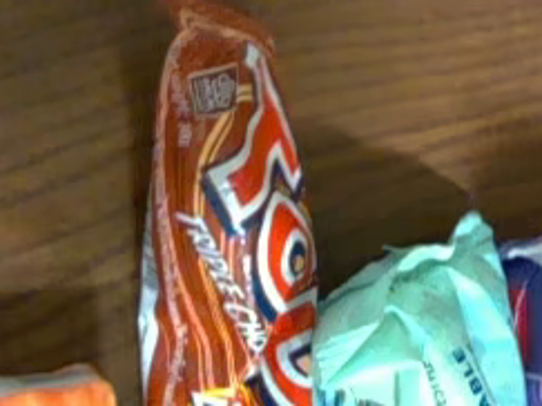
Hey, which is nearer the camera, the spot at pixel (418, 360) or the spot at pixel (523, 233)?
The spot at pixel (418, 360).
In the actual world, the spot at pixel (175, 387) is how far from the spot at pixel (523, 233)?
~11.6 cm.
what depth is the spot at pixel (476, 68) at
~20.9 cm.
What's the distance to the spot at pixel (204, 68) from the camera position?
~15.6 cm.
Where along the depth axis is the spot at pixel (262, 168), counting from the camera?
~15.5 cm.
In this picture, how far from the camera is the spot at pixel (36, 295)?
~16.4 cm.
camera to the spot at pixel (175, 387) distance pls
~15.4 cm.
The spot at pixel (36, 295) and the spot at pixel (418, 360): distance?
~8.7 cm.
